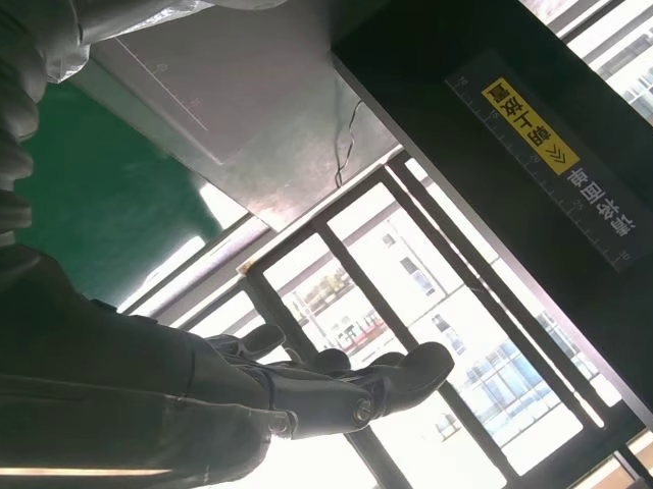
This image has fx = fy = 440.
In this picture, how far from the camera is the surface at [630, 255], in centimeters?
32.3 centimeters
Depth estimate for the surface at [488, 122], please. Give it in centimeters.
35.6 centimeters
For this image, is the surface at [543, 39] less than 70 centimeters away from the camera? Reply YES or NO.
YES
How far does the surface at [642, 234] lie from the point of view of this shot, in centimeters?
32.4 centimeters
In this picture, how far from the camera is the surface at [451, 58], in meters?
0.370 meters
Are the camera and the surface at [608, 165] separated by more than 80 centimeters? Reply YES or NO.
NO
